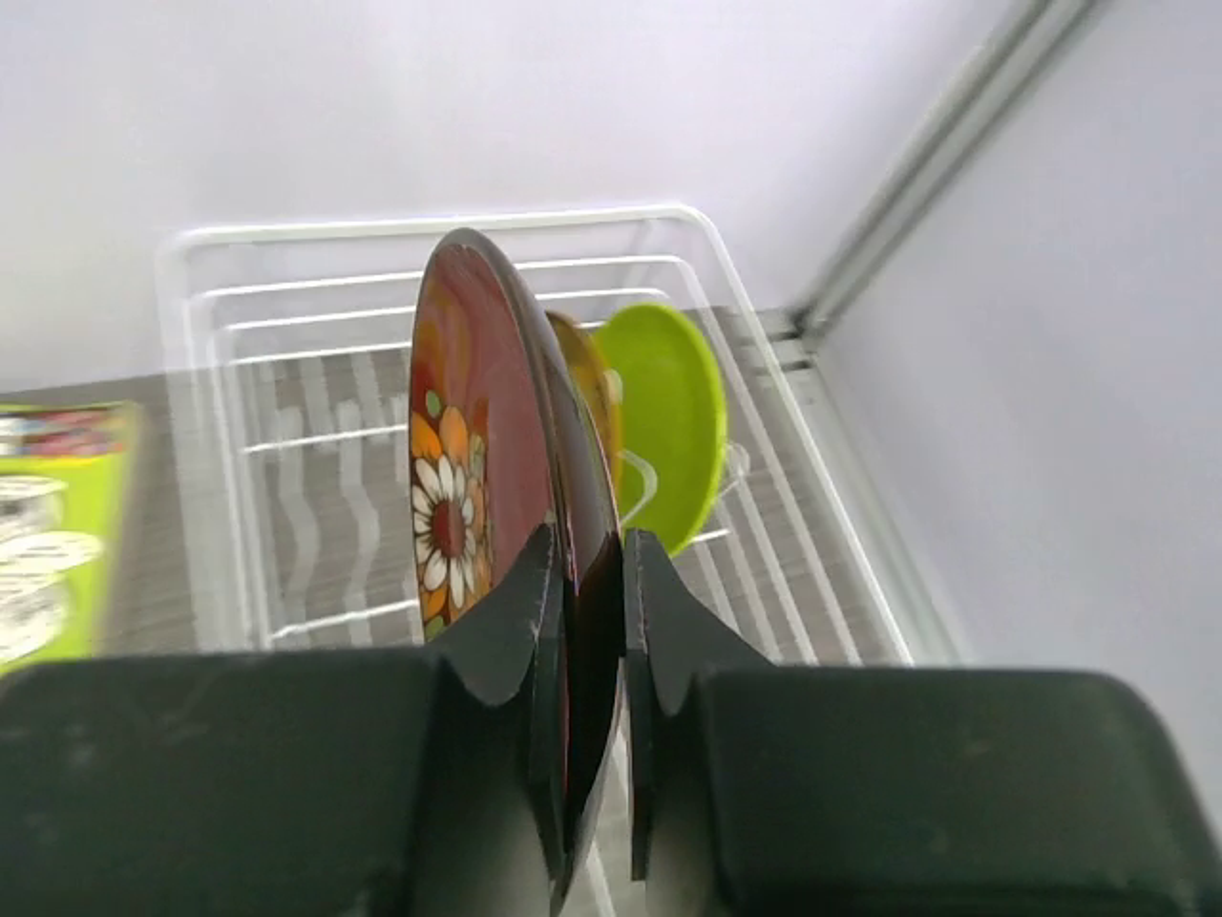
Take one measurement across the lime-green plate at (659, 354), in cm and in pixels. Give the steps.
Real size ≈ 13.6 cm
Opposite edges: (650, 304), (684, 544)
Apparent size = √((684 - 650)² + (544 - 304)²) = 242 px
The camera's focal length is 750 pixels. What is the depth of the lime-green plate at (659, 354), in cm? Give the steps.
Depth = focal length × real size / apparent size = 750 × 13.6 / 242 = 42.1 cm
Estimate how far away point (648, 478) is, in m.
0.405
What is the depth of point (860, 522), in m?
0.560
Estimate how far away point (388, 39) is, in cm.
32.0
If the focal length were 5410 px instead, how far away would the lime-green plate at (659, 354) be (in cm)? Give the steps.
Depth = focal length × real size / apparent size = 5410 × 13.6 / 242 = 304.0 cm
